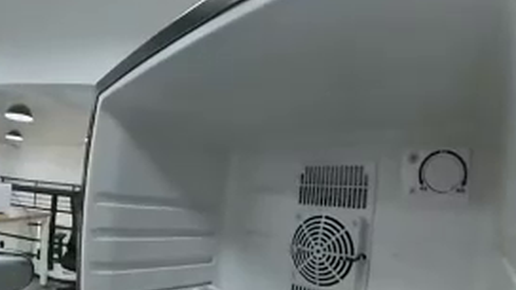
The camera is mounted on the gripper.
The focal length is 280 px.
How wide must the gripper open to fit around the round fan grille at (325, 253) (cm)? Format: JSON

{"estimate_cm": 7.9}

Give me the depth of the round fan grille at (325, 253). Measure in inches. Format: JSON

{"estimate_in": 12.0}

